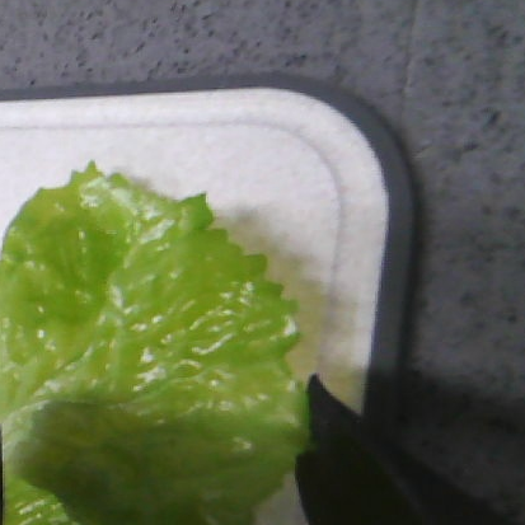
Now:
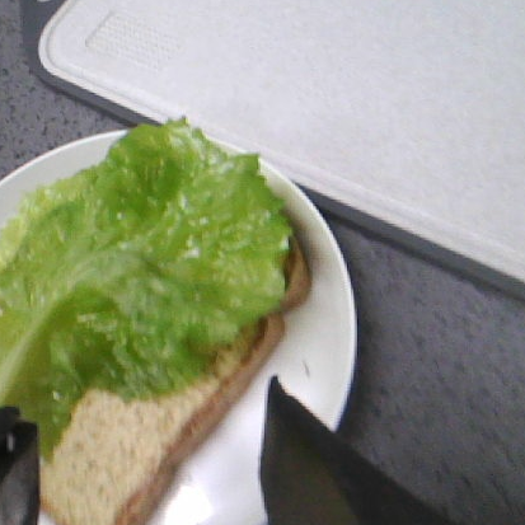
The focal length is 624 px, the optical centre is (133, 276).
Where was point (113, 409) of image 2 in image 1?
out of view
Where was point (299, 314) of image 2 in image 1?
out of view
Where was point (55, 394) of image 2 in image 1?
out of view
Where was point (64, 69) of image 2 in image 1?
out of view
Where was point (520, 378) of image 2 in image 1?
out of view
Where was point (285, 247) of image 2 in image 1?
moved
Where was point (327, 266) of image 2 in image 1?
out of view
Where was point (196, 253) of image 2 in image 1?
moved
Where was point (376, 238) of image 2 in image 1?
out of view
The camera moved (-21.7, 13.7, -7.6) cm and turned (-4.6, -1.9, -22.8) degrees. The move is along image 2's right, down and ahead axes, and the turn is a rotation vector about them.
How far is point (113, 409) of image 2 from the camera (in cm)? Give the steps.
Match in image 1: out of view, so can't triangulate
Estimated depth: about 22.1 cm
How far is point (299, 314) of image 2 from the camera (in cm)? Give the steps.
Match in image 1: out of view, so can't triangulate
Estimated depth: about 22.7 cm
